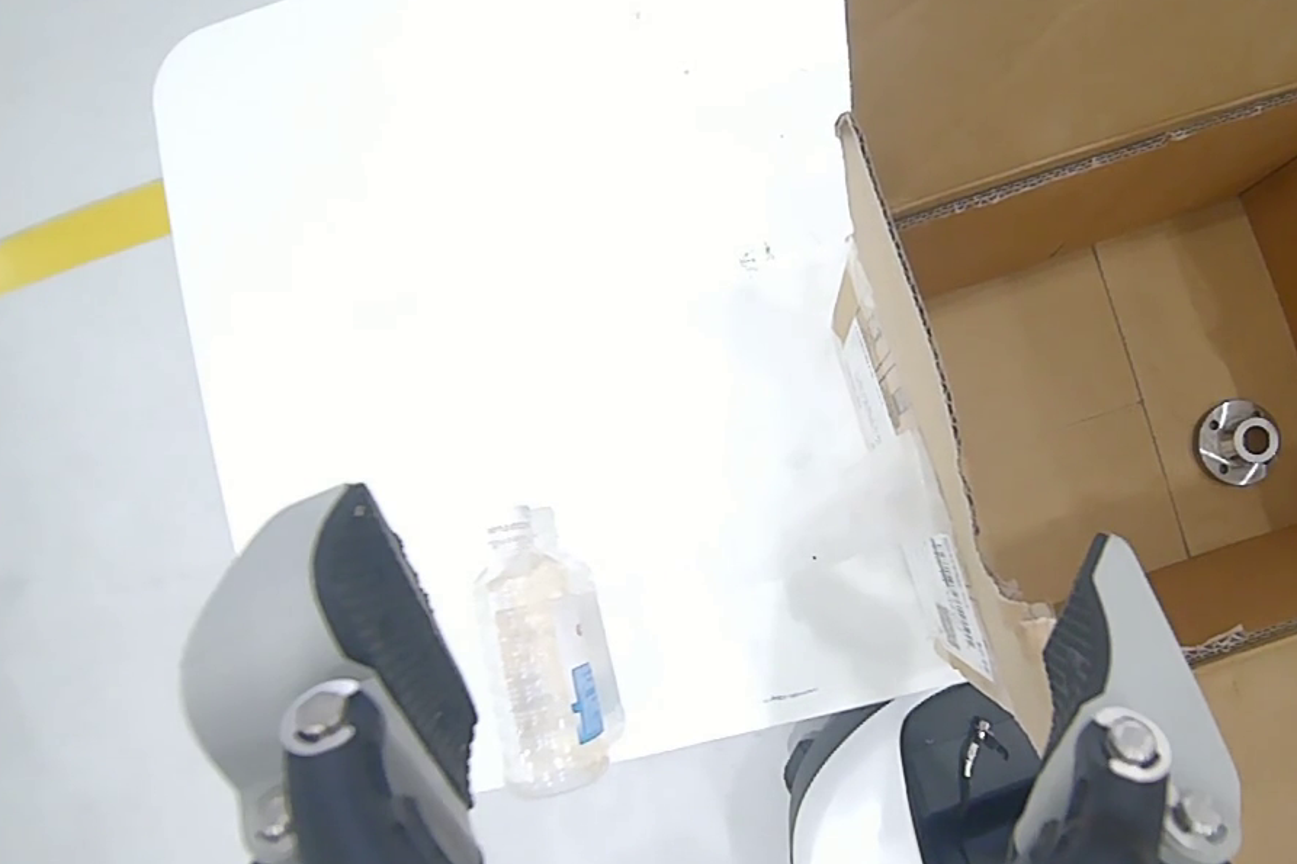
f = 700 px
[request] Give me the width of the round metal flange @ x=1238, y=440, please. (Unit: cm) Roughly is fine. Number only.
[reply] 5
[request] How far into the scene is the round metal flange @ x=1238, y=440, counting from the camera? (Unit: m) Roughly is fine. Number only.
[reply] 0.44
